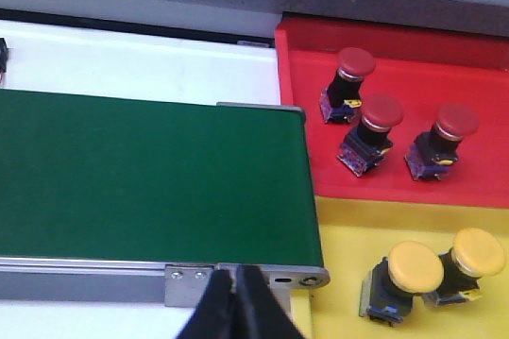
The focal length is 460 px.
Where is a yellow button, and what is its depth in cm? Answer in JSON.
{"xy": [414, 267], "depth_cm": 31.8}
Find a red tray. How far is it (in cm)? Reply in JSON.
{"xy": [429, 69], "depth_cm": 56.9}
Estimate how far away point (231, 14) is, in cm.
53.4
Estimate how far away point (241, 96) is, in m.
0.508
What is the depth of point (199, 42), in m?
0.554
